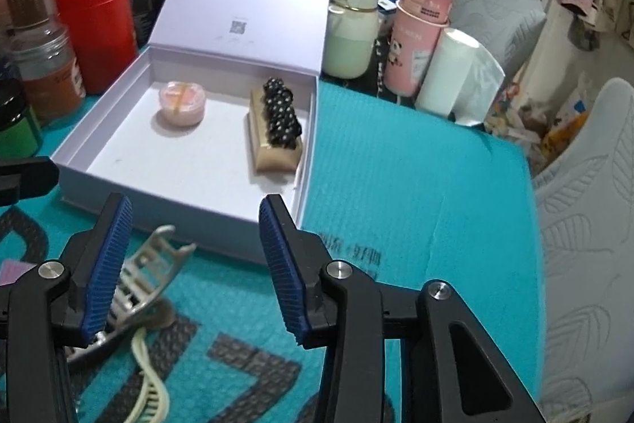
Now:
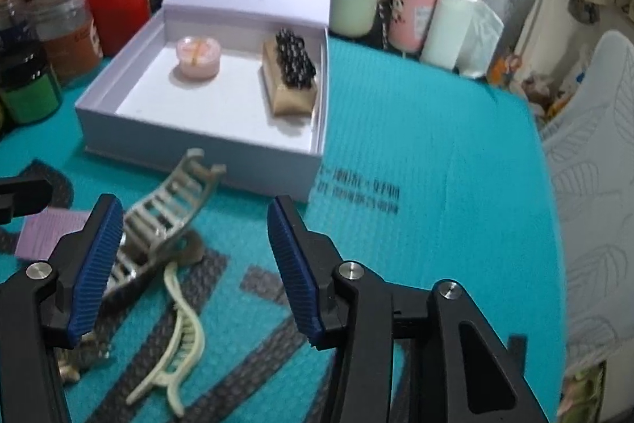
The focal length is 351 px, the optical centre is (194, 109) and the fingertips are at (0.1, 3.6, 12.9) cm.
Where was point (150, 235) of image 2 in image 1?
[117, 309]
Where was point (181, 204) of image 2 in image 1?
[149, 278]
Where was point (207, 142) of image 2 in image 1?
[181, 208]
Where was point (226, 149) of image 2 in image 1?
[201, 216]
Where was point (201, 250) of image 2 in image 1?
[172, 315]
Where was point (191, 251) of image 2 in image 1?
[161, 316]
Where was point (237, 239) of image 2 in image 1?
[209, 305]
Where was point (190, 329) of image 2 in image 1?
[154, 395]
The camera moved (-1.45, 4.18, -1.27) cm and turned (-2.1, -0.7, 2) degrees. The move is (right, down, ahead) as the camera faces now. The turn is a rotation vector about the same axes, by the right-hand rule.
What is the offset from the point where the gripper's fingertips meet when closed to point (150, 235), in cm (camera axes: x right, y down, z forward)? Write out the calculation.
Same point in image 1: (117, 309)
Lens distortion: too large to triangulate
Estimated depth ≈ 21.0 cm
Right of the camera ≈ -2.8 cm
Down from the camera ≈ 7.9 cm
Offset = (right, down, depth) - fingertips = (-2.8, 7.9, 21.0) - (0.1, 3.6, 12.9) = (-2.9, 4.3, 8.1) cm
Is that point where the fingertips would close? no
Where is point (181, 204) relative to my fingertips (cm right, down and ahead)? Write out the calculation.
Same point in image 1: (149, 278)
Lens distortion: too large to triangulate
Estimated depth ≈ 23.5 cm
Right of the camera ≈ -0.9 cm
Down from the camera ≈ 6.6 cm
Offset = (right, down, depth) - fingertips = (-0.9, 6.6, 23.5) - (0.1, 3.6, 12.9) = (-1.0, 3.0, 10.6) cm
Is that point where the fingertips would close? no
